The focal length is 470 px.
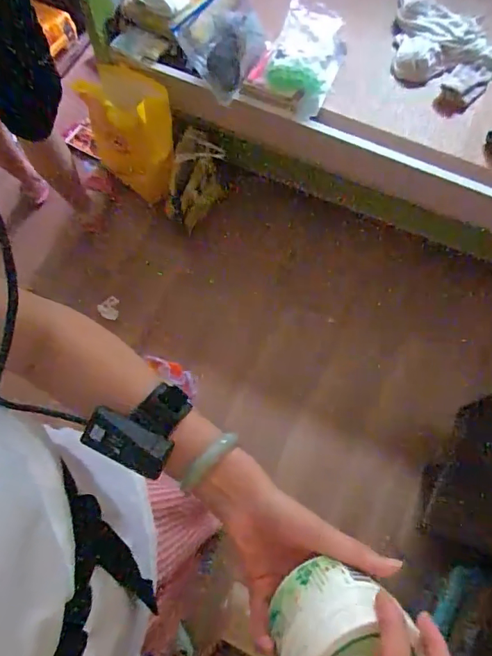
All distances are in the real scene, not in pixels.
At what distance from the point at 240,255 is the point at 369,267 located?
1.513ft

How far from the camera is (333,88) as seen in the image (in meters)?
1.408

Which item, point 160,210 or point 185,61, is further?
point 160,210

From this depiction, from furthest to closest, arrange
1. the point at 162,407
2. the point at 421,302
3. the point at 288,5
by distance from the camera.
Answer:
1. the point at 421,302
2. the point at 288,5
3. the point at 162,407

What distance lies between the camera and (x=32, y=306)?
1.341 feet

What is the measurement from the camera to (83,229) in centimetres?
161.8

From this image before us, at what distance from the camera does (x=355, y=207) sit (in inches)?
58.70

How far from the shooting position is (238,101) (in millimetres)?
1342

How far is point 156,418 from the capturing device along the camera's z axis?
1.295 ft

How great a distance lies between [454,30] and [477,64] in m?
0.128

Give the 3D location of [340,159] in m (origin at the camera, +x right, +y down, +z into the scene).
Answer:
(0.278, -0.498, 1.375)

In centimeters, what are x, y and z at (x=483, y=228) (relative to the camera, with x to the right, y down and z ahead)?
(71.0, -29.6, 139.2)

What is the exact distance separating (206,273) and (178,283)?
113 mm

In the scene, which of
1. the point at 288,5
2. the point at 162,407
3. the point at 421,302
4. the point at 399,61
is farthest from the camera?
the point at 421,302

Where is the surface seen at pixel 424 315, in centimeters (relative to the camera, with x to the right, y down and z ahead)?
(64.5, -4.6, 167.9)

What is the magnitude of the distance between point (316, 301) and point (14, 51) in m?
1.203

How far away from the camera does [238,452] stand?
404 millimetres

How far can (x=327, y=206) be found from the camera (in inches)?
59.85

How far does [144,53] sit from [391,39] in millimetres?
744

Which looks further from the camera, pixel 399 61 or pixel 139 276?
pixel 139 276

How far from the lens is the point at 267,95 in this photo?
130.3cm

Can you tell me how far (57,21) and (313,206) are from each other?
1271 millimetres

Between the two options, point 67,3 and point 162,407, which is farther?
point 67,3
